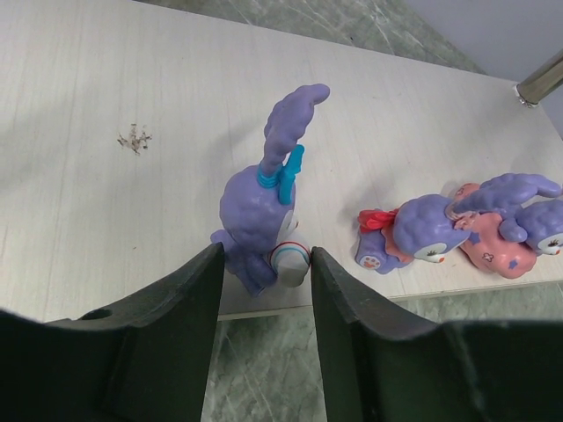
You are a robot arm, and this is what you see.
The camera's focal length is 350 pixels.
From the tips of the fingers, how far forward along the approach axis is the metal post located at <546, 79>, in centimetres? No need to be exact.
21
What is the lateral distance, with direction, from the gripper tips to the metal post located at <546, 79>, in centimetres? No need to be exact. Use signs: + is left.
-25
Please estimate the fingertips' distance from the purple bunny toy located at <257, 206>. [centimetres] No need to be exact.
4
